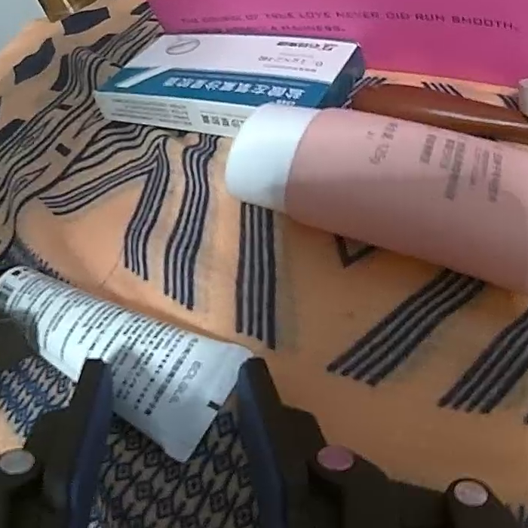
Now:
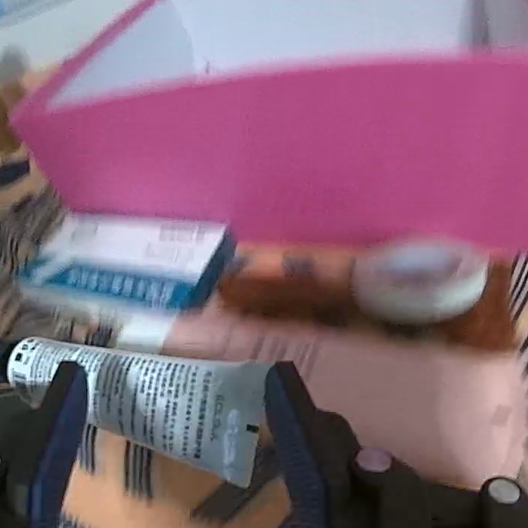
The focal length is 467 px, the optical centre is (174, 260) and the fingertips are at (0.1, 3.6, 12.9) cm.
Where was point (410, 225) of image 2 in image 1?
out of view
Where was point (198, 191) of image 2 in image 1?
[322, 5]
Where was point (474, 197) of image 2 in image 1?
out of view
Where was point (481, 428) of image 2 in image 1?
out of view
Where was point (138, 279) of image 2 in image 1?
[256, 82]
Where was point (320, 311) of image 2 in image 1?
[473, 125]
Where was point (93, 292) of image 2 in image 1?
[199, 94]
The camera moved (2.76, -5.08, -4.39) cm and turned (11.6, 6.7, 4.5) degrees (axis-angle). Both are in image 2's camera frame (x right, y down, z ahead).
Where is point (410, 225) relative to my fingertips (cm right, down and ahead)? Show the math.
Match in image 1: out of view, so can't triangulate
Depth ≈ 20.6 cm
Right of the camera ≈ 11.5 cm
Down from the camera ≈ -1.7 cm
Offset = (right, down, depth) - fingertips = (11.5, -1.7, 20.6) - (0.1, 3.6, 12.9) = (11.4, -5.3, 7.7) cm
Between the fingers? no
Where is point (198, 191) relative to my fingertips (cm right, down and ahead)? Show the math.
Match in image 1: (322, 5)
Lens distortion: too large to triangulate
Depth ≈ 25.4 cm
Right of the camera = (x - centre x) · depth / focal length = (198 - 174) · 25.4 / 467 = 1.3 cm
Down from the camera = (y - centre y) · depth / focal length = (191 - 260) · 25.4 / 467 = -3.8 cm
Offset = (right, down, depth) - fingertips = (1.3, -3.8, 25.4) - (0.1, 3.6, 12.9) = (1.2, -7.4, 12.5) cm
Between the fingers? no
